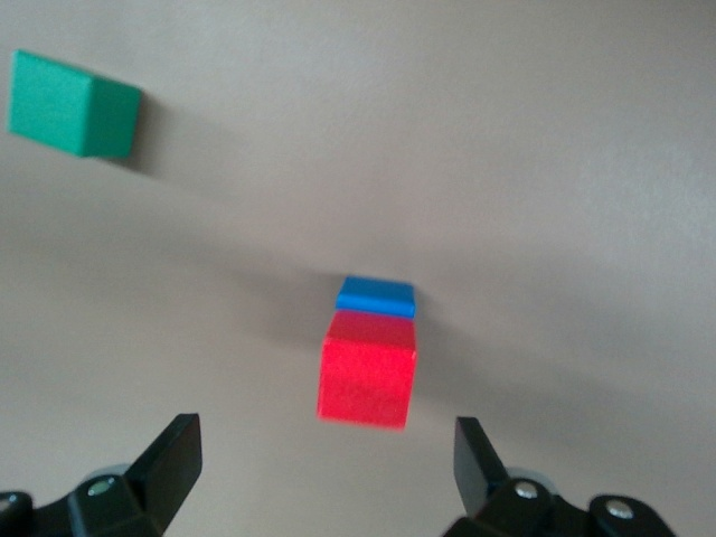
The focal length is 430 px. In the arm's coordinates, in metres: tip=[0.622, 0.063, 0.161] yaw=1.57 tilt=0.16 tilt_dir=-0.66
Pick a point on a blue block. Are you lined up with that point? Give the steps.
Blue block: at (376, 297)
Going straight down, the gripper lands at: (351, 353)
Gap right in the image: about 0.010 m
Gap up in the image: about 0.013 m
Image right, in the arm's axes = (cos(yaw), sin(yaw)) = (cos(1.57), sin(1.57)) = (0.001, 1.000)
Image up, in the arm's axes = (-sin(yaw), cos(yaw)) = (-1.000, 0.001)
Move = gap right * image right + gap up * image up = 0.010 * (0.001, 1.000) + 0.013 * (-1.000, 0.001) = (-0.013, 0.010) m
New position = tip + move = (0.622, 0.063) + (-0.013, 0.010) = (0.609, 0.073) m
Length of the move = sqrt((-0.013)^2 + 0.010^2) = 0.016 m
Lined up (within 0.02 m)? 0.016 < 0.02, so yes
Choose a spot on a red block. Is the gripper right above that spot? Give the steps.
Red block: at (367, 376)
Going straight down, the gripper lands at: (351, 353)
Gap right in the image: about 0.008 m
Gap up in the image: about -0.013 m
Image right, in the arm's axes = (cos(yaw), sin(yaw)) = (cos(1.57), sin(1.57)) = (0.001, 1.000)
Image up, in the arm's axes = (-sin(yaw), cos(yaw)) = (-1.000, 0.001)
Move = gap right * image right + gap up * image up = 0.008 * (0.001, 1.000) + (-0.013) * (-1.000, 0.001) = (0.013, 0.008) m
New position = tip + move = (0.622, 0.063) + (0.013, 0.008) = (0.635, 0.071) m
Length of the move = sqrt(0.013^2 + 0.008^2) = 0.015 m
Lined up (within 0.02 m)? 0.015 < 0.02, so yes
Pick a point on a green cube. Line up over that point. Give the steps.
Green cube: at (74, 106)
Going straight down, the gripper lands at: (351, 353)
Gap right in the image: about -0.167 m
Gap up in the image: about 0.132 m
Image right, in the arm's axes = (cos(yaw), sin(yaw)) = (cos(1.57), sin(1.57)) = (0.001, 1.000)
Image up, in the arm's axes = (-sin(yaw), cos(yaw)) = (-1.000, 0.001)
Move = gap right * image right + gap up * image up = -0.167 * (0.001, 1.000) + 0.132 * (-1.000, 0.001) = (-0.132, -0.167) m
New position = tip + move = (0.622, 0.063) + (-0.132, -0.167) = (0.490, -0.104) m
Length of the move = sqrt((-0.132)^2 + (-0.167)^2) = 0.213 m
Lined up before the move (within 0.02 m)? 0.213 >= 0.02, so no
